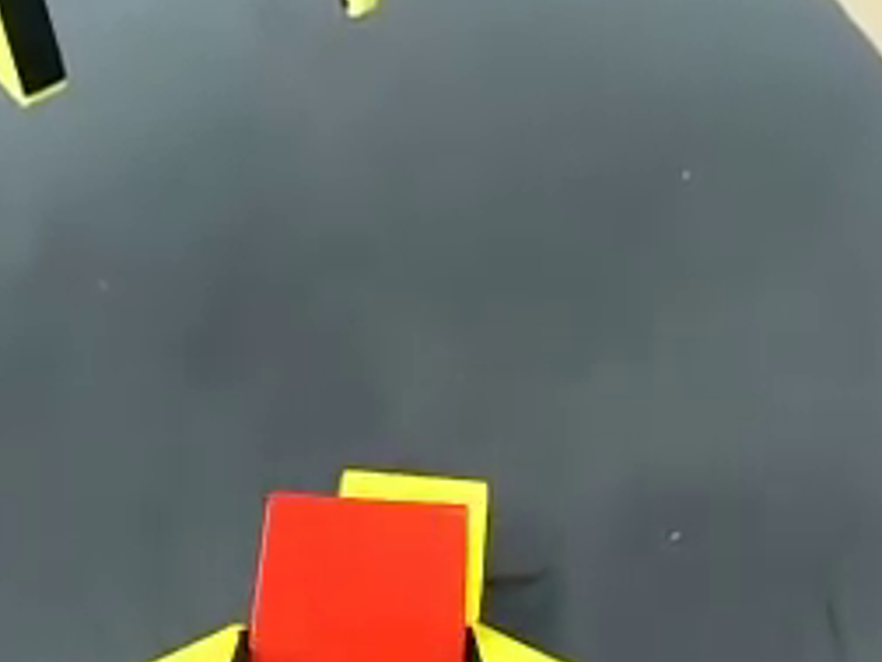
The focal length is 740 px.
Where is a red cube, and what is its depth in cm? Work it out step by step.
Location: (365, 576)
Edges: (257, 598), (467, 598)
Size in pixels = 467 - 257 = 210 px
Actual size ≈ 3.1 cm
Depth = focal length * actual size / size in pixels = 740 * 3.1 / 210 = 10.9 cm
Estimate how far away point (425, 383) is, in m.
0.268
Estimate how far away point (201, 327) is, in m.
0.289
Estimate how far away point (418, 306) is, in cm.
28.7
